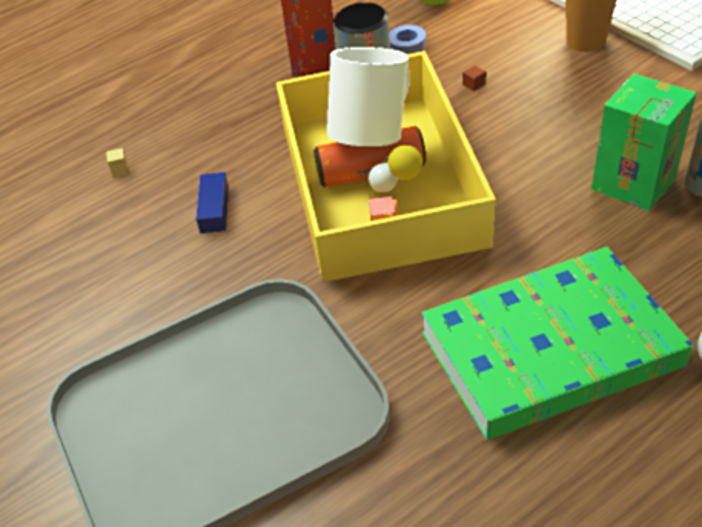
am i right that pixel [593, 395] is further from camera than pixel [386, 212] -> No
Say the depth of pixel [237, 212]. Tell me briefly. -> Maybe 112.1 centimeters.
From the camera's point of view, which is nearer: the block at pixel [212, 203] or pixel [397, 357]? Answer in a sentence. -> Pixel [397, 357] is in front.
